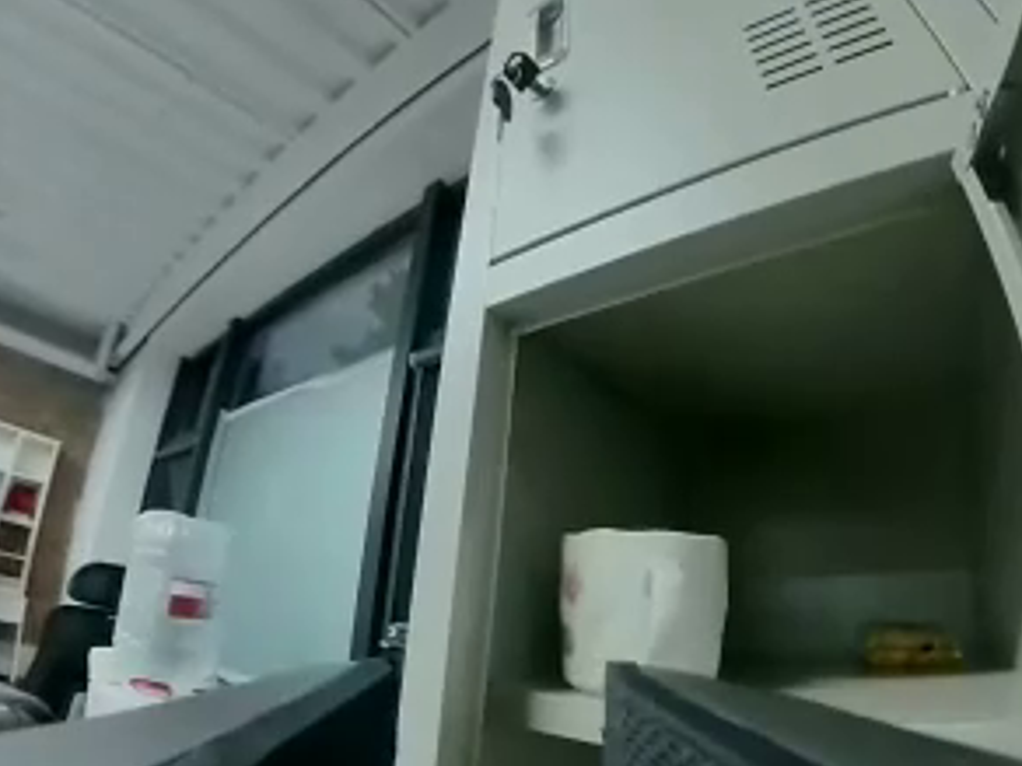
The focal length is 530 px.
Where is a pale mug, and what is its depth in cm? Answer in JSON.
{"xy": [649, 610], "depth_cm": 24.9}
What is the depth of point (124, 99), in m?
1.802
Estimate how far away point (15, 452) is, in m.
3.182
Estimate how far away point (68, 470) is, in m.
3.466
